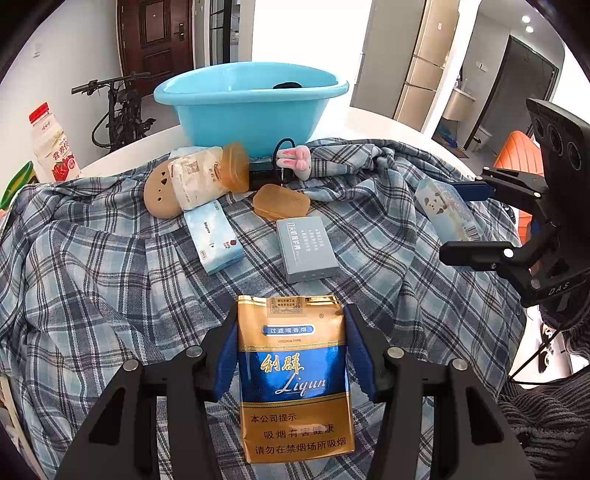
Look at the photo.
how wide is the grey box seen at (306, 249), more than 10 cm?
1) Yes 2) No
2)
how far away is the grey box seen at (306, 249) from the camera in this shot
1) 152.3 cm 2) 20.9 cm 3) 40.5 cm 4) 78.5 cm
2)
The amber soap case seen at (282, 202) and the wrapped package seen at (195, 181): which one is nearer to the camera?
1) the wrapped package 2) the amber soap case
1)
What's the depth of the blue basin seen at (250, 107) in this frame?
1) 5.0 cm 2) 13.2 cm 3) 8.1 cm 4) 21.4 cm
4)
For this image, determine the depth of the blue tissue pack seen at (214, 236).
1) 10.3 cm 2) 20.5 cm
2)
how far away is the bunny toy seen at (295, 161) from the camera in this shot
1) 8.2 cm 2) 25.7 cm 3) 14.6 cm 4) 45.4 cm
2)
